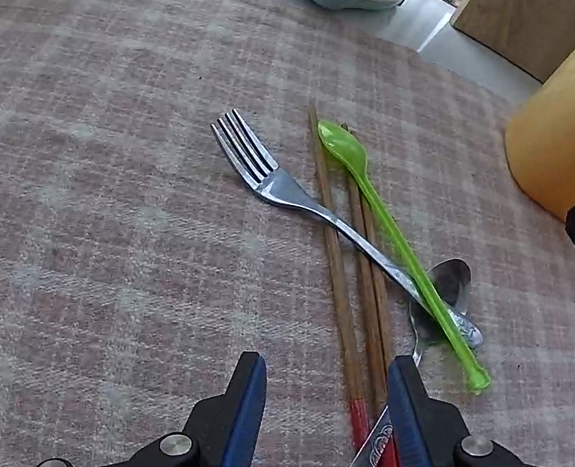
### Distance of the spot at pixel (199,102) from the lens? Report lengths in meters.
0.224 meters

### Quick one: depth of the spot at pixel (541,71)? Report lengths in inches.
17.6 inches

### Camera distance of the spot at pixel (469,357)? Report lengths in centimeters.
19.1 centimeters

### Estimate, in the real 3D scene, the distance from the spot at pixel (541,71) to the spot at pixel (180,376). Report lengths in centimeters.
54.5 centimeters

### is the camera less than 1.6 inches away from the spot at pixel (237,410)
no

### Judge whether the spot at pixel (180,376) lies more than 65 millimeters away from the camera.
yes

